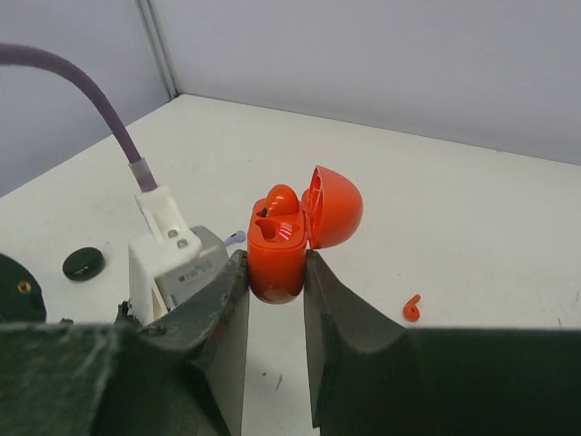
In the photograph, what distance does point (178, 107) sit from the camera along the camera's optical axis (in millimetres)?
858

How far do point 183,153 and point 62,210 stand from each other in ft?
0.719

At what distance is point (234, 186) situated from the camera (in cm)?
59.4

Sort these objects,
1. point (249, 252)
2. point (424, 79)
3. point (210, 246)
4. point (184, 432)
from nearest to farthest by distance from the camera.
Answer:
point (184, 432)
point (249, 252)
point (210, 246)
point (424, 79)

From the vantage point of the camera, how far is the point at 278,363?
14.29 inches

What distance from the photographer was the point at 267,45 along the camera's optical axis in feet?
2.394

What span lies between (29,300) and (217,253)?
9.1 cm

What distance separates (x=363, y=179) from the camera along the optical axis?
1.867 feet

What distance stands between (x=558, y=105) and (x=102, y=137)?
0.861 metres

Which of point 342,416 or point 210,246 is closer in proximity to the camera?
point 342,416

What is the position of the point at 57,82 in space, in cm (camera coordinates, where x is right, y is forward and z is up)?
(-46.6, 75.0, 26.9)

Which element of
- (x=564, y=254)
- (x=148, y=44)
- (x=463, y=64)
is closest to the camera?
(x=564, y=254)

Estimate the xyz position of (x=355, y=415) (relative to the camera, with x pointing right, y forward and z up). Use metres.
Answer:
(0.010, 0.061, -0.031)

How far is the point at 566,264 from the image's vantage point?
411mm

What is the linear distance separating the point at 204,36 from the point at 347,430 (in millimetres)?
870

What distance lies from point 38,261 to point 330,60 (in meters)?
0.556

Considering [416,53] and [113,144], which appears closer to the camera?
[416,53]

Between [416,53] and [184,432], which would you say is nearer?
[184,432]

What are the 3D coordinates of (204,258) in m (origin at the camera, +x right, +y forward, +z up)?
(-0.047, 0.209, -0.022)

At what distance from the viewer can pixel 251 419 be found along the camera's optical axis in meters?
0.326

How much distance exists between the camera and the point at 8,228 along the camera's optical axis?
0.580 m

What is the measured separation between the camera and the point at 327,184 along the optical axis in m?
0.129

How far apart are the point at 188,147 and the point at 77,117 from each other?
0.958 ft
